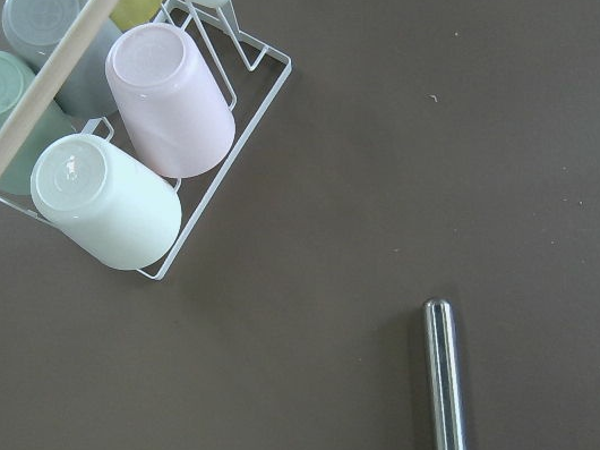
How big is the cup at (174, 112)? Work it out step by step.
Physical size ≈ 10.2 cm
Endpoints: (135, 27), (202, 172)
Size in the image = √((202 - 135)² + (172 - 27)²) = 160 px
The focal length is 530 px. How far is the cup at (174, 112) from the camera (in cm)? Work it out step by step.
Depth = focal length × physical size / size in the image = 530 × 10.2 / 160 = 33.8 cm
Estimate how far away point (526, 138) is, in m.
0.450
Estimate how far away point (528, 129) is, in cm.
45.1
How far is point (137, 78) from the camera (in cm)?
31.1
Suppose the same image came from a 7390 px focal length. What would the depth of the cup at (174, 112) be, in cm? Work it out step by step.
Depth = focal length × physical size / size in the image = 7390 × 10.2 / 160 = 471.1 cm
